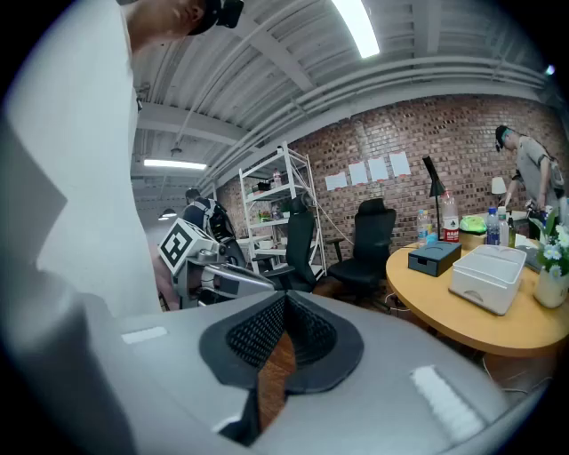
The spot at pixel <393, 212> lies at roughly 110.2 centimeters from the camera.
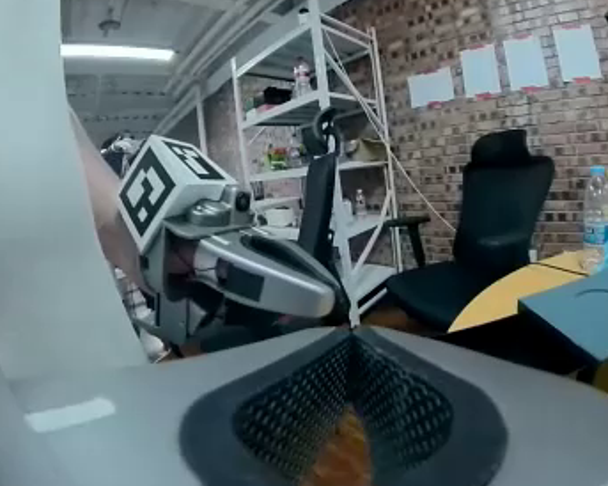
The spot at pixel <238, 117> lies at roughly 189.1 centimeters from the camera.
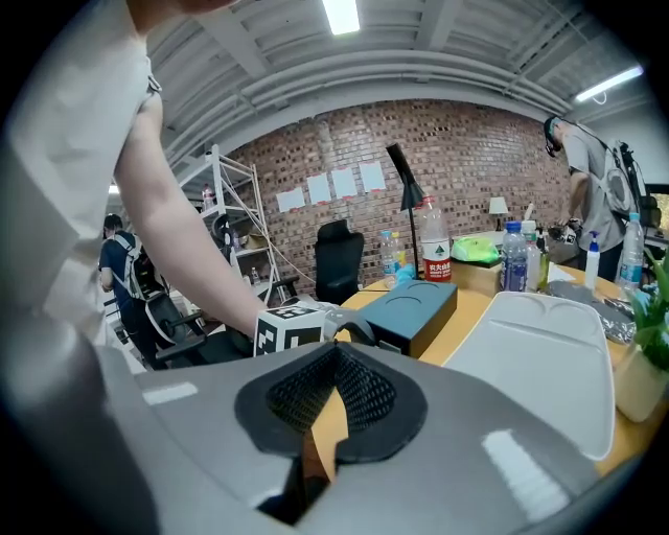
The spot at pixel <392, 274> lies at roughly 57.5 centimeters from the camera.
